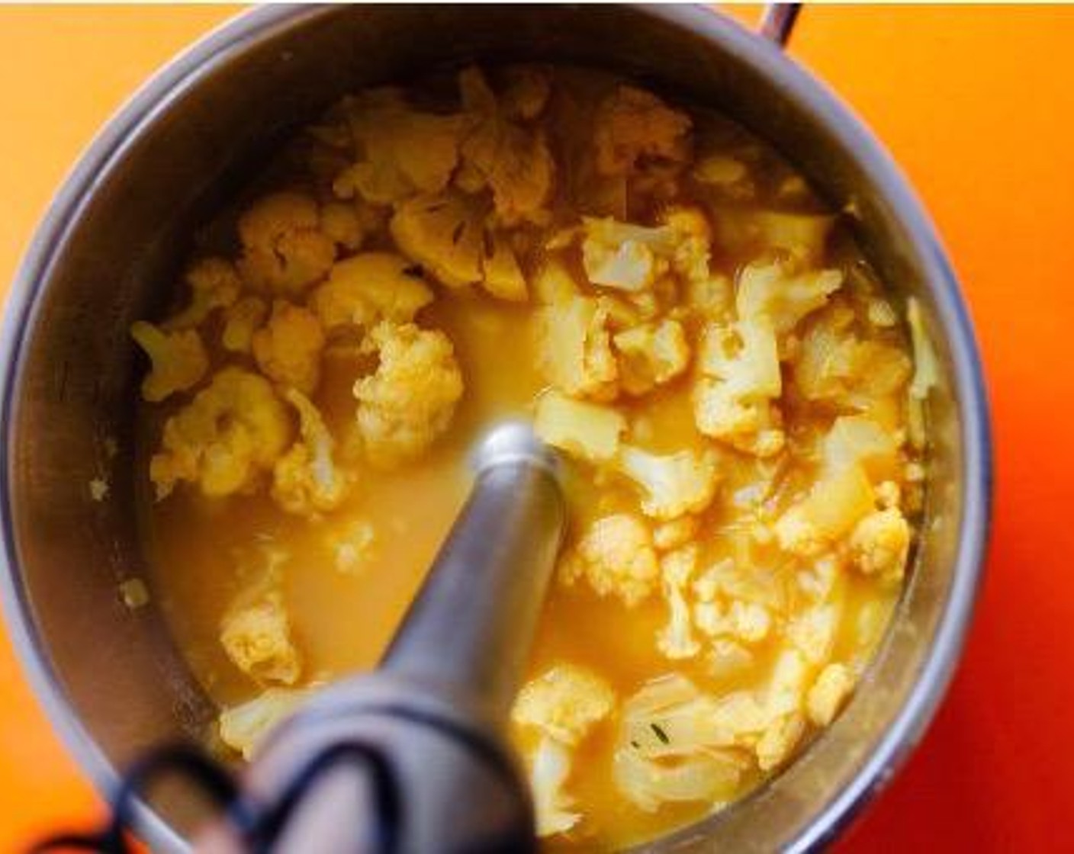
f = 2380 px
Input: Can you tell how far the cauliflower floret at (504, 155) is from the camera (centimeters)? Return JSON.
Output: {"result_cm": 62.5}
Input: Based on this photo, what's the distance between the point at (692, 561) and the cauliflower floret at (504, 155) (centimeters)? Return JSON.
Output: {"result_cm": 11.7}
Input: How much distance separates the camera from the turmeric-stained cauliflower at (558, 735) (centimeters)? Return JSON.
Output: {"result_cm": 61.0}
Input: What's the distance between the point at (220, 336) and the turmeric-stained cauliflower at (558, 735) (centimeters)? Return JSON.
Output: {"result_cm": 14.0}
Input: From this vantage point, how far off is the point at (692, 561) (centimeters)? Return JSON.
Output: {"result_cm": 61.3}
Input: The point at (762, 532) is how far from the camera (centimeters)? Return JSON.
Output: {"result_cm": 61.4}
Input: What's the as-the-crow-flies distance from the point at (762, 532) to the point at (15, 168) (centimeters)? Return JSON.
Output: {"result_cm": 24.0}
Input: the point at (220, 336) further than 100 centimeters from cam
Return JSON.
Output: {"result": false}
